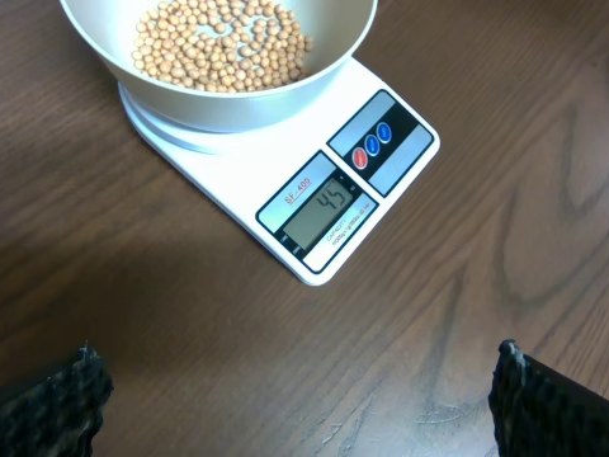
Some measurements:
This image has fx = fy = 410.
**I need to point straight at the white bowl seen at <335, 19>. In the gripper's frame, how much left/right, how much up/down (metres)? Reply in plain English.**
To line the gripper up with the white bowl seen at <335, 19> in its own frame, it should move 0.020 metres right and 0.076 metres up.

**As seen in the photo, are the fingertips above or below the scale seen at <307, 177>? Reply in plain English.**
In the photo, the fingertips are below the scale seen at <307, 177>.

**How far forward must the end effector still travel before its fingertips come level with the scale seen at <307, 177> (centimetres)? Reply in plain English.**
Along the tool axis, the scale seen at <307, 177> sits beyond the tool tip by 19.0 centimetres.

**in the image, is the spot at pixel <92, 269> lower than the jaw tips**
No.

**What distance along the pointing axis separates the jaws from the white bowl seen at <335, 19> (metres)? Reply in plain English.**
Along where the gripper points, the separation between its tips and the white bowl seen at <335, 19> is 0.218 metres.

